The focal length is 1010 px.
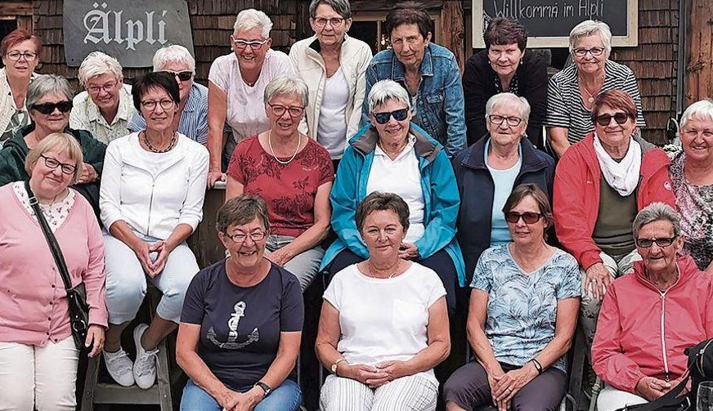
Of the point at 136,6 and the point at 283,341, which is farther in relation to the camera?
the point at 136,6

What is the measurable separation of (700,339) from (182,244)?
6.85 feet

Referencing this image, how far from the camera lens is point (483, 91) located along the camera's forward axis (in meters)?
4.72

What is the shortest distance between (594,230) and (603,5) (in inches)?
127

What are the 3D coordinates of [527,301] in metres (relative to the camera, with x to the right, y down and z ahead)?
(0.67, 0.37, 3.95)

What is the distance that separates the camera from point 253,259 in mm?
3801

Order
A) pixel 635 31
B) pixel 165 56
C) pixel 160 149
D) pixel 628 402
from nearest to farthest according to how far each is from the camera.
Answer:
pixel 628 402 < pixel 160 149 < pixel 165 56 < pixel 635 31

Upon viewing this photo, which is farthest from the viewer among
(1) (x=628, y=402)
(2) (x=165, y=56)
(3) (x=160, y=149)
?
(2) (x=165, y=56)

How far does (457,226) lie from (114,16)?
13.1 ft

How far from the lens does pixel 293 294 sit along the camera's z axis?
3.89 m

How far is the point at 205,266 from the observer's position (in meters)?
4.44

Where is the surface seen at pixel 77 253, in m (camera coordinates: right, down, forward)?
(-1.09, 0.19, 3.96)

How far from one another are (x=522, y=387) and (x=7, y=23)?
691cm

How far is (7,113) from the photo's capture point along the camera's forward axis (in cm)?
492

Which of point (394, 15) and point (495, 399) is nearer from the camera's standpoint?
point (495, 399)

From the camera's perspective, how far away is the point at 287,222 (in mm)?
4395

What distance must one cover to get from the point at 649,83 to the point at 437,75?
2.92 m

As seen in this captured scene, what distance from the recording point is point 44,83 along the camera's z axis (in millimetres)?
4282

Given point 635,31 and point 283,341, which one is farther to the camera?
point 635,31

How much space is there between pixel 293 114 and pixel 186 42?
10.4 ft

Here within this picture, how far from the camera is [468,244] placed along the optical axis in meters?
4.27

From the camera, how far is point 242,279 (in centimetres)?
388

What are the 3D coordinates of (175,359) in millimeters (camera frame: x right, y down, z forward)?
(-785, 667, 4404)
